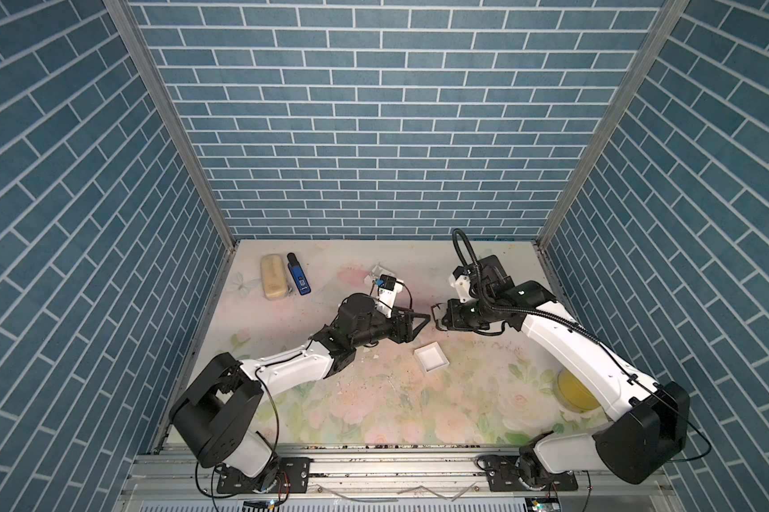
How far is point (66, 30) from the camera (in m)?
0.599
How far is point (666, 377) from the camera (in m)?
0.746
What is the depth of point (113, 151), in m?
0.714
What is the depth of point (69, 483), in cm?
60.3
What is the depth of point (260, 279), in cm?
109.1
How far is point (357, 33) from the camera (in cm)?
75.6
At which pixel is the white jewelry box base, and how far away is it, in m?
(431, 357), 0.946 m
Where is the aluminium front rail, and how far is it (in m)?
(378, 485), 0.744 m
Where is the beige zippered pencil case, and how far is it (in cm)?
(274, 286), 105.1 cm
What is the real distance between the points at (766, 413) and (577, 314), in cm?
53.5
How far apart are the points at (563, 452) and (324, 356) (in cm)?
45.8
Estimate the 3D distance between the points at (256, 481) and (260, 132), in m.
0.867
